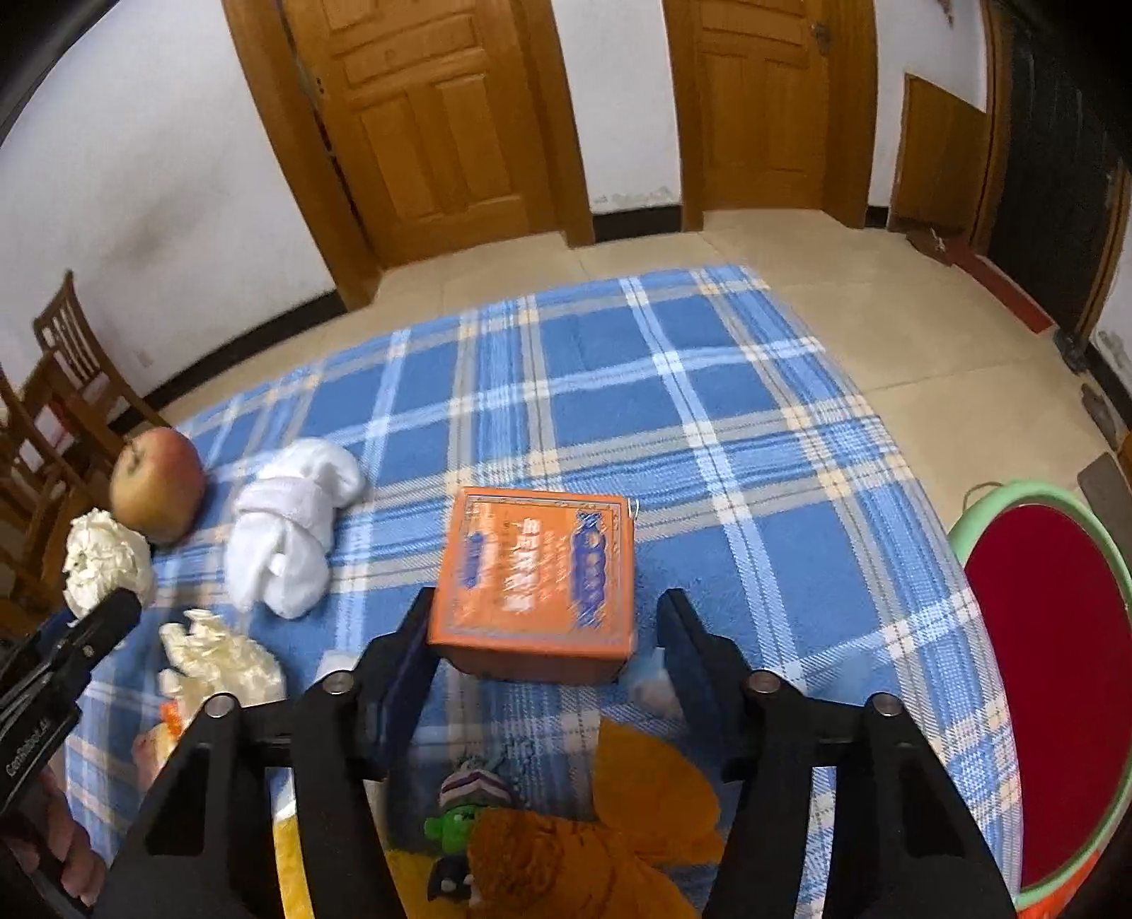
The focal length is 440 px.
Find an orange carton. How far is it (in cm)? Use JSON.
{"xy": [537, 572], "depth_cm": 10.3}
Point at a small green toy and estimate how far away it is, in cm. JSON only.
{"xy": [460, 819], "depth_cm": 8.9}
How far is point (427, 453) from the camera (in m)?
0.196
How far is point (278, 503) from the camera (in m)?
0.150
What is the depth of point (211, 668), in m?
0.102
